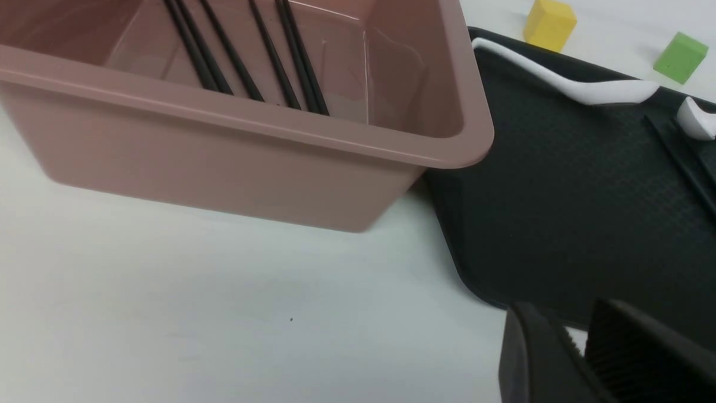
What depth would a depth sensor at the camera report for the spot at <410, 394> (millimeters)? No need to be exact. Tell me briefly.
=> Close to 231 mm.
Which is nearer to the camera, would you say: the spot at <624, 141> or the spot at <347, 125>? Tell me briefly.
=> The nearer one is the spot at <347, 125>.
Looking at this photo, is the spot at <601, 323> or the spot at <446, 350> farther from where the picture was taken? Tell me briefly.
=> The spot at <446, 350> is farther.
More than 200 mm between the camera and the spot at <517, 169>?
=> yes
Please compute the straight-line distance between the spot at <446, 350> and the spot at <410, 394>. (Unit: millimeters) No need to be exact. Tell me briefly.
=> roughly 31 mm
